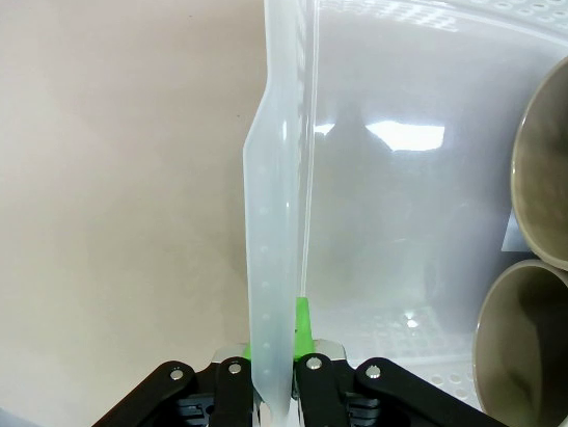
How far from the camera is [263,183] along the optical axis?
92 millimetres

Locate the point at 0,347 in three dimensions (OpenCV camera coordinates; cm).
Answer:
(-26.1, 12.4, 26.1)

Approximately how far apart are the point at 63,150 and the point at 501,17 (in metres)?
0.242

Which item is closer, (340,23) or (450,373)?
(340,23)

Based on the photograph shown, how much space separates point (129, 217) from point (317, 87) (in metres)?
0.122

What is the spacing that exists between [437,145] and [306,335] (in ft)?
0.365

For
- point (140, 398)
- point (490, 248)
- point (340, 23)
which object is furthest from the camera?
point (490, 248)

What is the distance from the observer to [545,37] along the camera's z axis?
0.146 m

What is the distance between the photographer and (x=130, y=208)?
0.195m

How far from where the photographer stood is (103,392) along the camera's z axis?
0.847 ft

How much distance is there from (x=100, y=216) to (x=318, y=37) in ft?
0.497

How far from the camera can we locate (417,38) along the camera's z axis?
0.500 ft

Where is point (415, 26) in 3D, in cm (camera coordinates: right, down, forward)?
(6.1, -8.5, 15.0)

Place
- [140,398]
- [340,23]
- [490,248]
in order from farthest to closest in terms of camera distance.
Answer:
[490,248]
[340,23]
[140,398]

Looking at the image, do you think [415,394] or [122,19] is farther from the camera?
[122,19]

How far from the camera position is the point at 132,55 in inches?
6.49

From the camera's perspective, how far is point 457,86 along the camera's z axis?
0.522 ft

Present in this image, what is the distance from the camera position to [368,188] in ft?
0.580

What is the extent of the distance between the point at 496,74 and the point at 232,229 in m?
0.157

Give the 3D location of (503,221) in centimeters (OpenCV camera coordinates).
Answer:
(11.8, 0.4, 17.9)

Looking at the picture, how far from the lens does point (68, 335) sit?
238 mm

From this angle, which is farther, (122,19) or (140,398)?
(122,19)

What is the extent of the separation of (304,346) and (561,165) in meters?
0.168
